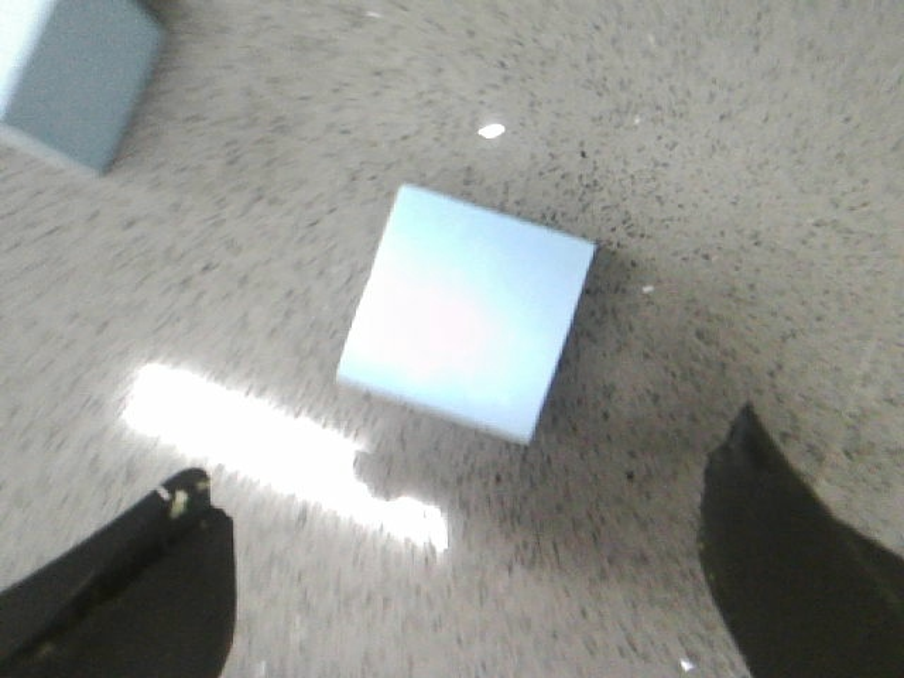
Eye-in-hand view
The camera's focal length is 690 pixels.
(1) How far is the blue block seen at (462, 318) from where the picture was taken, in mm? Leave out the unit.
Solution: 192
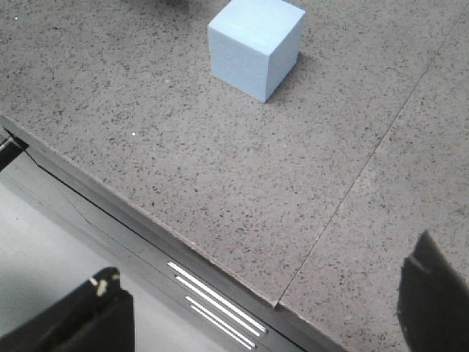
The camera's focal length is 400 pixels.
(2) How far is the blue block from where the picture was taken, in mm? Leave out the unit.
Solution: 316
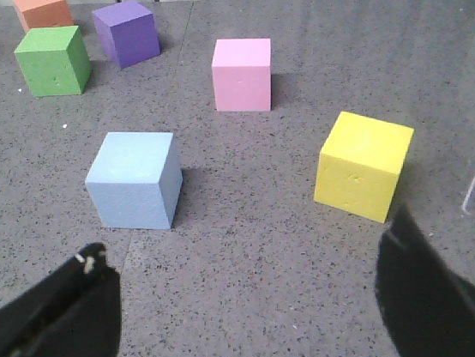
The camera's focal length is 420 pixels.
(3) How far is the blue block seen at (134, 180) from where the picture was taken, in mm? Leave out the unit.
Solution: 326
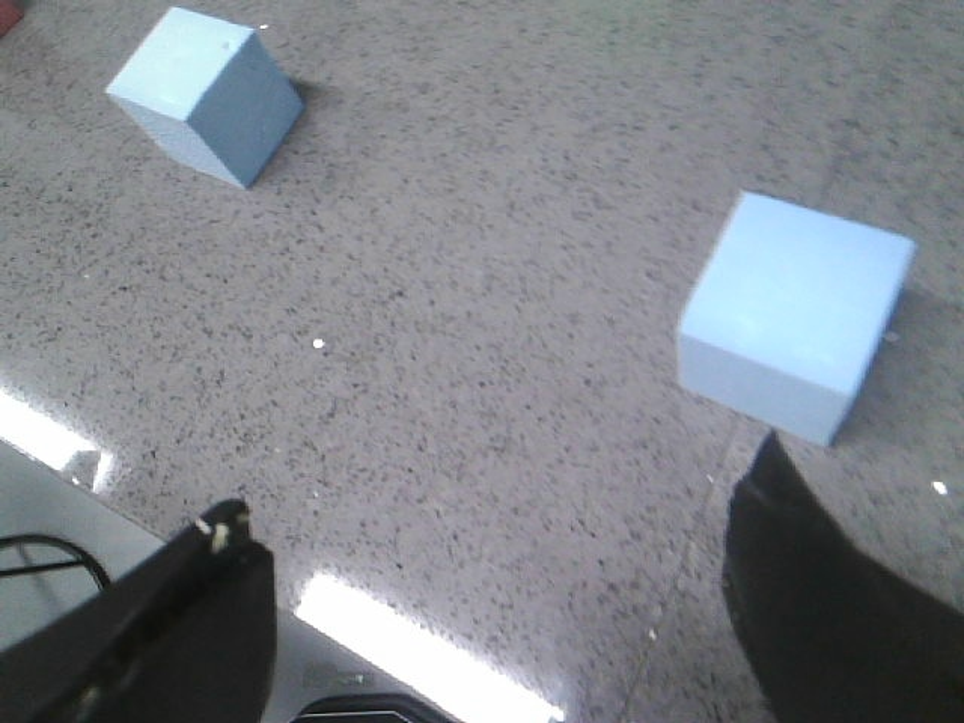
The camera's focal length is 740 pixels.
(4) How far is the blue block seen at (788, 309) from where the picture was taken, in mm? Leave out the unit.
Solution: 253
